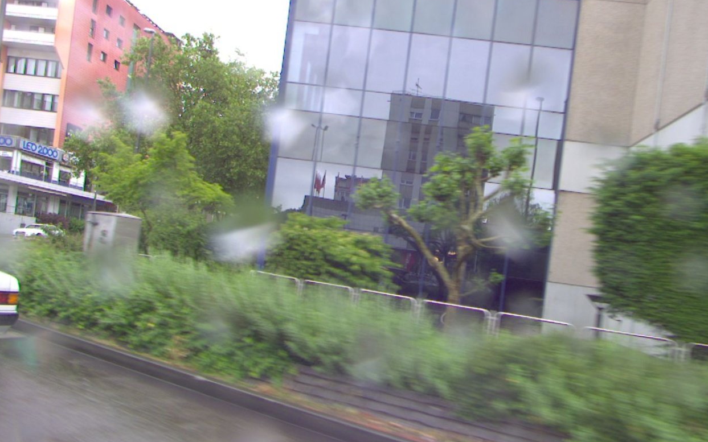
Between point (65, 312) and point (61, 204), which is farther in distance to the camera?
point (61, 204)

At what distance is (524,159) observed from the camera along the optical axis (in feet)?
39.4

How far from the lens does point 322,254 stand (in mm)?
12362

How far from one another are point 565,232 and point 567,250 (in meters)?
0.56

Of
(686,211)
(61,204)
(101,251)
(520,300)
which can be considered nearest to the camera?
(686,211)

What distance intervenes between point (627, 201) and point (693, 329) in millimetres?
2103

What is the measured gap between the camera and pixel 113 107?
40352 millimetres

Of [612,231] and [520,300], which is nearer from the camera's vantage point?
[612,231]

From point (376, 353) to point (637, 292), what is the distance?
4849 mm

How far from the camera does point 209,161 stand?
121ft

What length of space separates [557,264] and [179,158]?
12.5 metres

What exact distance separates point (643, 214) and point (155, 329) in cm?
730

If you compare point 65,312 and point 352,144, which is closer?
point 65,312

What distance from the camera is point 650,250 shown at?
8.36 m

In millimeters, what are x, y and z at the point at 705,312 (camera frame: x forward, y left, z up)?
(7893, -5168, -1281)

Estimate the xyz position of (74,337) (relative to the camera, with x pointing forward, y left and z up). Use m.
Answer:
(7.68, 3.73, -1.52)

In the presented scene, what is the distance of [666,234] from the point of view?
27.2ft

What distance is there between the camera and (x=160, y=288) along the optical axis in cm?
771

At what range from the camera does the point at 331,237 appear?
12.4m

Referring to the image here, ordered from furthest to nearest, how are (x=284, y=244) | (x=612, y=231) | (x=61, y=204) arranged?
(x=61, y=204)
(x=284, y=244)
(x=612, y=231)

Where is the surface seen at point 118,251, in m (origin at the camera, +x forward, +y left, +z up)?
(9.70, 3.95, -0.52)

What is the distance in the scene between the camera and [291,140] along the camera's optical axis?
19949 mm

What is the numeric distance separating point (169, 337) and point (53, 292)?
2.60 metres
